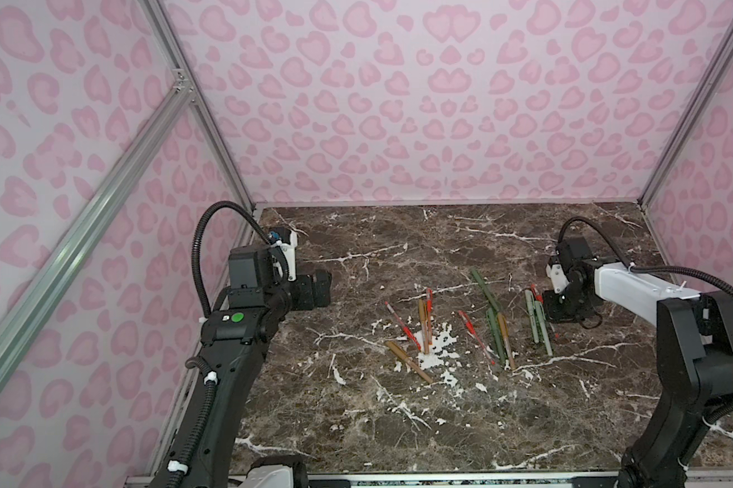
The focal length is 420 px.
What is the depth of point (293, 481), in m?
0.654
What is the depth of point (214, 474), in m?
0.415
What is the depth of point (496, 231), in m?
1.164
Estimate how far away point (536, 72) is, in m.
0.971
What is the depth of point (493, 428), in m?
0.835
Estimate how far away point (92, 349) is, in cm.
71.1
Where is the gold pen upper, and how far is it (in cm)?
(423, 306), 100.4 cm
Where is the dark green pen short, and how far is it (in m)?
(492, 320), 0.974 m
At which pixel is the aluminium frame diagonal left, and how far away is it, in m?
(140, 147), 0.787 m
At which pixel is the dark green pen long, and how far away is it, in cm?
(473, 269), 107.0 cm
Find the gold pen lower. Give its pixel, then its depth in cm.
(399, 351), 93.2 cm
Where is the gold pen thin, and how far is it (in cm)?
(502, 317), 98.6 cm
